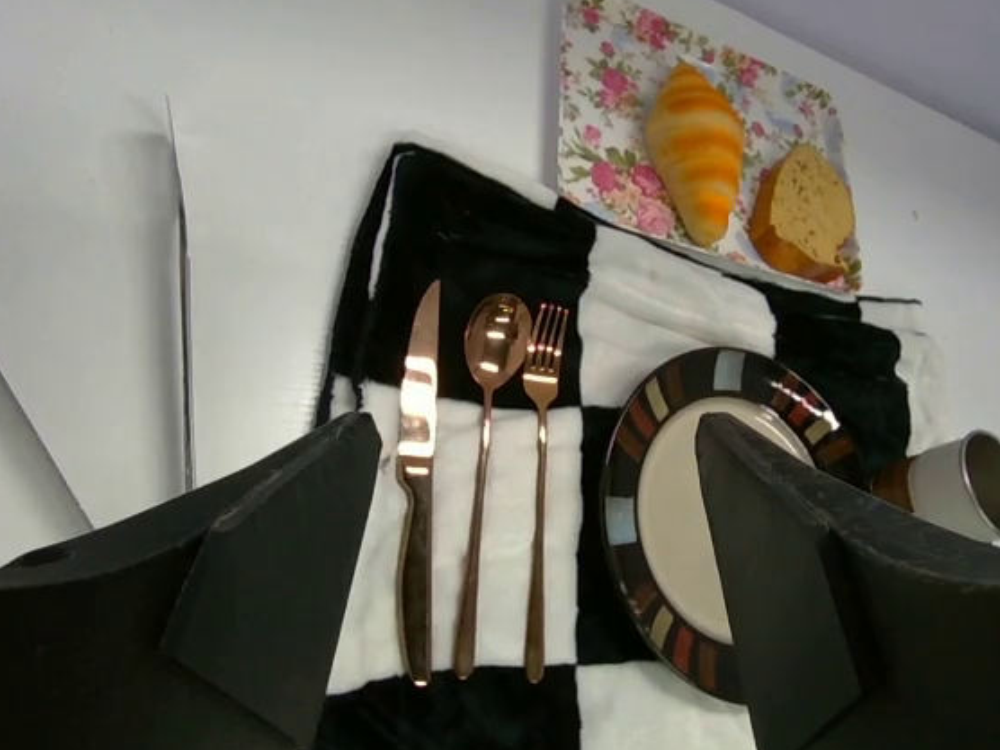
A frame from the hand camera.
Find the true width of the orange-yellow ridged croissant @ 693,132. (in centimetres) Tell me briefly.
The orange-yellow ridged croissant @ 693,132: about 7.2 cm.
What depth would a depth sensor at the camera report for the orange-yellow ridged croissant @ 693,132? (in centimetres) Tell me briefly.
Somewhere near 51.4 cm.
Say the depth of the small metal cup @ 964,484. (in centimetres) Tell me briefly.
About 46.3 cm.
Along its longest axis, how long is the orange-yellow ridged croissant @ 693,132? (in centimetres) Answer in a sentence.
It's 11.3 cm long.
